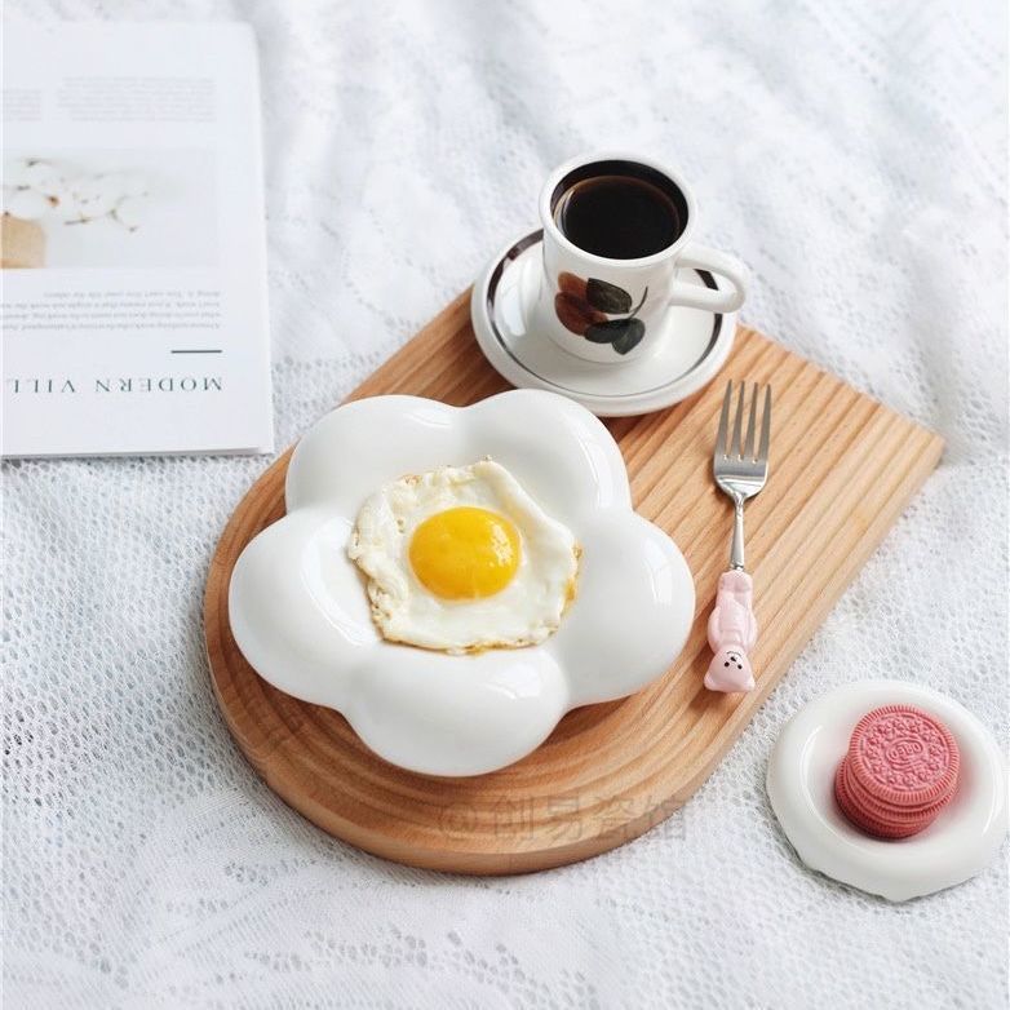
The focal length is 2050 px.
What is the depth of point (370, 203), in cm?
98.2
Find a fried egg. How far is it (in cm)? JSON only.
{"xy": [464, 559], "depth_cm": 79.2}
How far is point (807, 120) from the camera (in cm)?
102.1
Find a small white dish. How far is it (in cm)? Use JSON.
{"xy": [446, 689], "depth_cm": 76.0}
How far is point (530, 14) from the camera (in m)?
1.04
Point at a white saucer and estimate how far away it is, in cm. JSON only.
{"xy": [581, 377], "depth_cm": 88.7}
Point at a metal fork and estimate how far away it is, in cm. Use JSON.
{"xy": [736, 581], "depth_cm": 83.3}
